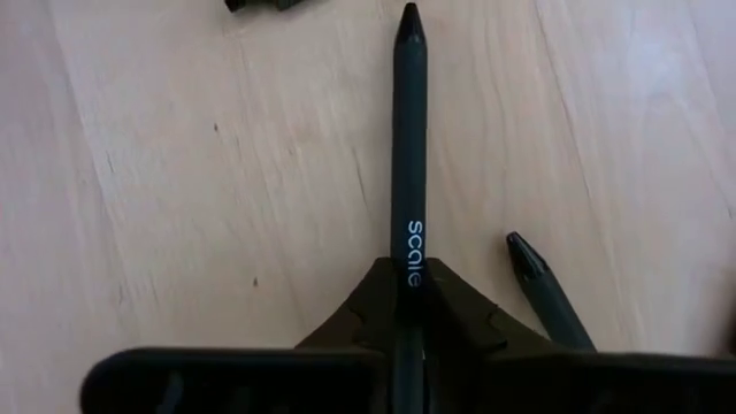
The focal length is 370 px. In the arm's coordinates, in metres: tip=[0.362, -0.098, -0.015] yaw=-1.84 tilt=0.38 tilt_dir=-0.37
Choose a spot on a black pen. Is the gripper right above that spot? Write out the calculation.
Black pen: at (409, 137)
Going straight down, the gripper lands at: (405, 275)
Offset right in the picture ≈ -0.001 m
Offset up in the picture ≈ 0.037 m
Picture right, in the arm's axes = (cos(yaw), sin(yaw)) = (cos(-1.84), sin(-1.84)) = (-0.266, -0.964)
Picture up, in the arm's axes = (-sin(yaw), cos(yaw)) = (0.964, -0.266)
Move = offset right × picture right + offset up × picture up = -0.001 × (-0.266, -0.964) + 0.037 × (0.964, -0.266) = (0.036, -0.009) m
New position = tip + move = (0.362, -0.098) + (0.036, -0.009) = (0.398, -0.107) m
Distance to move = √(0.036² + (-0.009)²) = 0.037 m
Lined up (within 0.02 m)? 0.037 ≥ 0.02, so no
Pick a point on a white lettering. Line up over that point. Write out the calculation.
White lettering: at (414, 245)
Going straight down, the gripper lands at: (405, 275)
Offset right in the picture ≈ 0.000 m
Offset up in the picture ≈ 0.009 m
Picture right, in the arm's axes = (cos(yaw), sin(yaw)) = (cos(-1.84), sin(-1.84)) = (-0.266, -0.964)
Picture up, in the arm's axes = (-sin(yaw), cos(yaw)) = (0.964, -0.266)
Move = offset right × picture right + offset up × picture up = 0.000 × (-0.266, -0.964) + 0.009 × (0.964, -0.266) = (0.009, -0.002) m
New position = tip + move = (0.362, -0.098) + (0.009, -0.002) = (0.371, -0.100) m
Distance to move = √(0.009² + (-0.002)²) = 0.009 m
Already lined up (within 0.02 m)? 0.009 < 0.02, so yes
